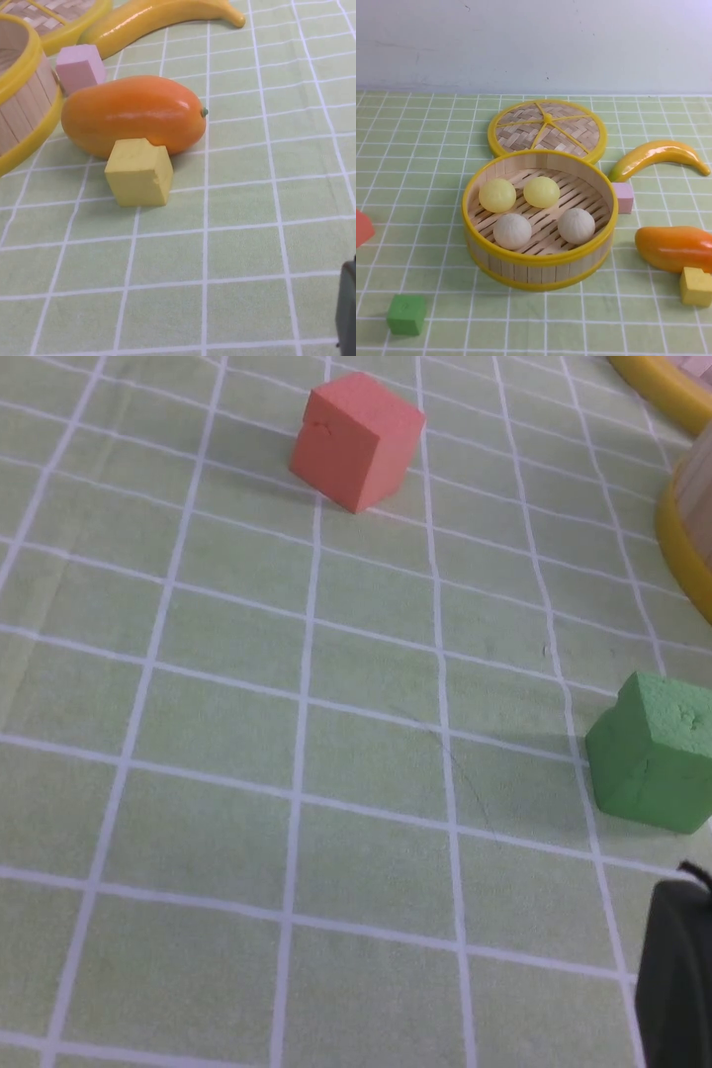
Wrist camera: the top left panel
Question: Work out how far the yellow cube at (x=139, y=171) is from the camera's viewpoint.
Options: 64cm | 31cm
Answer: 31cm

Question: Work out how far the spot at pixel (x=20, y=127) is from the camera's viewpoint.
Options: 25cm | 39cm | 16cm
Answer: 39cm

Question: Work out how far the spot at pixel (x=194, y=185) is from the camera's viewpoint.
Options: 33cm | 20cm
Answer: 33cm

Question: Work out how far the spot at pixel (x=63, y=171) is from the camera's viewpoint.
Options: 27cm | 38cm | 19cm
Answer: 38cm

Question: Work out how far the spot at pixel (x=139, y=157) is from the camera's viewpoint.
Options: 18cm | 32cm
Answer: 32cm

